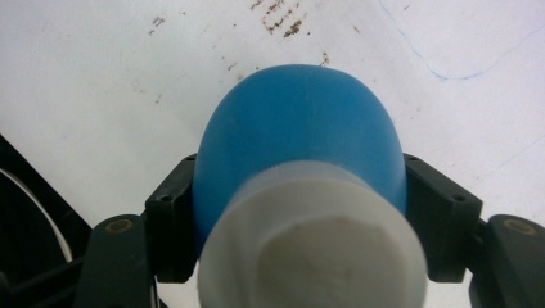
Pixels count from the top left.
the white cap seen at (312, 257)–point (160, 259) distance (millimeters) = 47
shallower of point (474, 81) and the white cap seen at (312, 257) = white cap seen at (312, 257)
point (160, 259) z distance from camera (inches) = 3.0
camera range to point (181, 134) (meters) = 0.225
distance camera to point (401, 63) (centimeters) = 21.1
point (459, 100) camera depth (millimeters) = 215
